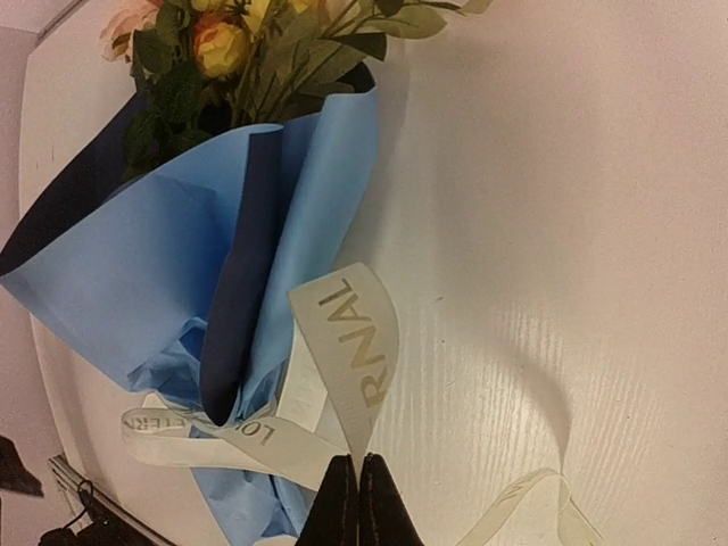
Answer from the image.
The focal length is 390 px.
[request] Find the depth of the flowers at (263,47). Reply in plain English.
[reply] 194 mm or so.
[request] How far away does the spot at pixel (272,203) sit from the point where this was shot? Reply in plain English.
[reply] Around 154 mm.
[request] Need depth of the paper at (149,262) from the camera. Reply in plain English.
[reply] Somewhere near 154 mm.
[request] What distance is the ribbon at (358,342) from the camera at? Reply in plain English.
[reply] About 94 mm from the camera.
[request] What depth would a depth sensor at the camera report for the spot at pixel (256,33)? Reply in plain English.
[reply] I'd say 199 mm.
